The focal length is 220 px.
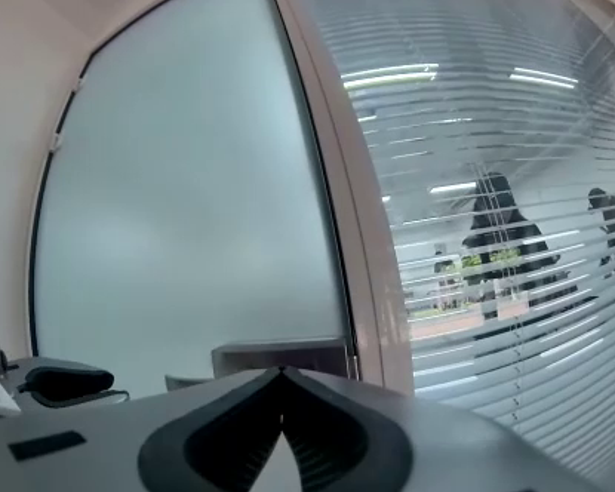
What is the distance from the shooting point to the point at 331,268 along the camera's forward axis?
277 mm

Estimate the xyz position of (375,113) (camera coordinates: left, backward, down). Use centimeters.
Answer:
(-10.9, -32.0, -20.7)

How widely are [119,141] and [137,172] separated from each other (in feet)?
0.47

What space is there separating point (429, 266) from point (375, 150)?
0.577 ft

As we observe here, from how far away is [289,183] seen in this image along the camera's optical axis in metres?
0.30

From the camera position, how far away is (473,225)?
0.28 m

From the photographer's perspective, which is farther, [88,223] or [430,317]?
[88,223]

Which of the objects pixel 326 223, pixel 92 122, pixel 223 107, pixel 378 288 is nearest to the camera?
pixel 378 288

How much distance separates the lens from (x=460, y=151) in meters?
0.30

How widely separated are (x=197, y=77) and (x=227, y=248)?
1.295 ft

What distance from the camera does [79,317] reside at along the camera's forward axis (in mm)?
316

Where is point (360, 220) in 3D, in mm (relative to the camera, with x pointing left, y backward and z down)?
(-61, -253, -30)

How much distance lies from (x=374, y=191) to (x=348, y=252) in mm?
77

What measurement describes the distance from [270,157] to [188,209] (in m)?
0.15

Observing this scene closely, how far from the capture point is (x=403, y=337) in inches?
9.05

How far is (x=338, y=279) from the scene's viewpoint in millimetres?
274

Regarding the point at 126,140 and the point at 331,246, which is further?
the point at 126,140

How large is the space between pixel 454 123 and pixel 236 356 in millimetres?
486

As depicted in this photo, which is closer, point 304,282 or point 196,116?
point 304,282

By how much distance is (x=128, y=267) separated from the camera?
0.32 meters

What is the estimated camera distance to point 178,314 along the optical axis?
290 millimetres

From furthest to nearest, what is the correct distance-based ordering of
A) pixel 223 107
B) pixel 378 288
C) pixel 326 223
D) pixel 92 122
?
pixel 92 122
pixel 223 107
pixel 326 223
pixel 378 288

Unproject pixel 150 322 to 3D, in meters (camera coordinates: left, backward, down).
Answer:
(0.249, -0.294, 0.121)
